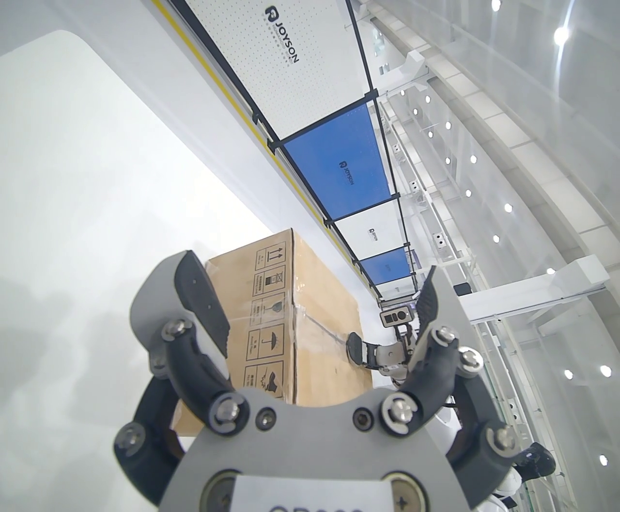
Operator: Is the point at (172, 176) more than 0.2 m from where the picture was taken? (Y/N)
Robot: Y
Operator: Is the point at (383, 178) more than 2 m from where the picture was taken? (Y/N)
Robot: Y
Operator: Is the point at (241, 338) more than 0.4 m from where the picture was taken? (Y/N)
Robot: N
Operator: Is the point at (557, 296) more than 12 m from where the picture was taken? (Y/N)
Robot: N
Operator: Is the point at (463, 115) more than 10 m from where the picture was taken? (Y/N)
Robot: N
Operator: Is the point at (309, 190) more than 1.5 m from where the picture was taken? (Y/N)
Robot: Y
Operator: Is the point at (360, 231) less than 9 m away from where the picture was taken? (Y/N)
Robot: Y
